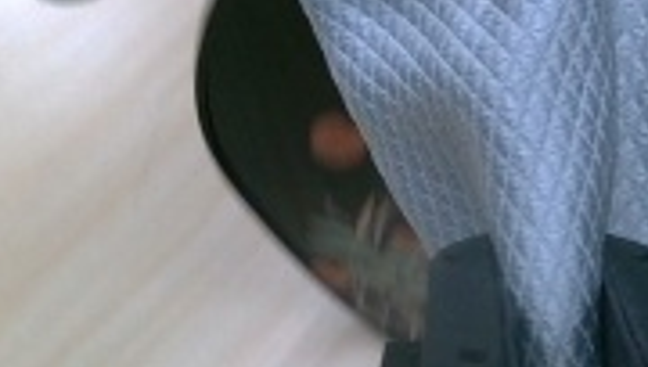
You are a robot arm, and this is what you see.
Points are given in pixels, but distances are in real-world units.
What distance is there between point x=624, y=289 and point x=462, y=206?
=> 2.9 centimetres
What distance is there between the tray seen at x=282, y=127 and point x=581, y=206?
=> 11.6 centimetres
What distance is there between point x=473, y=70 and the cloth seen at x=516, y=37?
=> 0.7 centimetres
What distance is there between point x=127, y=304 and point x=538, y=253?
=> 25.2 centimetres
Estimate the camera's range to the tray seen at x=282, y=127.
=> 19.9 centimetres
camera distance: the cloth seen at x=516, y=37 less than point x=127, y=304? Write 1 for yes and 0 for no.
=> 1
